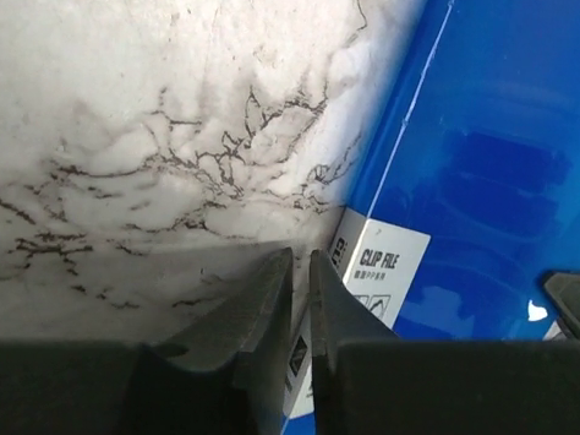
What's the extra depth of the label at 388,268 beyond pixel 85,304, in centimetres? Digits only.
7.6
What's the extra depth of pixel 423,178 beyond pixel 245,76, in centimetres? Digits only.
6.5
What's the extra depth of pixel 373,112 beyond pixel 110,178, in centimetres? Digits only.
5.8
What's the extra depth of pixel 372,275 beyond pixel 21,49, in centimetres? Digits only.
9.4
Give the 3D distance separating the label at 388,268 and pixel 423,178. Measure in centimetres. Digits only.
3.8
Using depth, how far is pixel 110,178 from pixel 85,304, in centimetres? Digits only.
2.9
